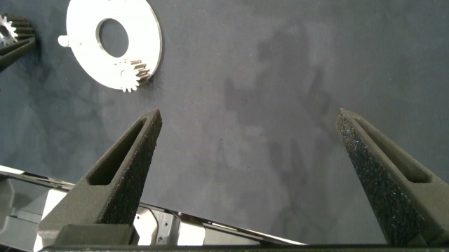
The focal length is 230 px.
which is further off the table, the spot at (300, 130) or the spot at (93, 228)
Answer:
spot at (93, 228)
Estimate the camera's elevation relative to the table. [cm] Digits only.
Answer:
29.4
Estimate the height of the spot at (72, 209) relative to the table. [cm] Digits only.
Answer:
24.9
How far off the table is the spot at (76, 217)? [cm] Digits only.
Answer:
25.2
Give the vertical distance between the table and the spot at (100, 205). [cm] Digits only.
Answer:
24.7
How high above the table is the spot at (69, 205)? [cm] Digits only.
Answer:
24.9
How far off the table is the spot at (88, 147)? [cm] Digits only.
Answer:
0.0
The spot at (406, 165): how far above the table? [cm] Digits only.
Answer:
20.6
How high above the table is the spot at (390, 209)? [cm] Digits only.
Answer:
21.7
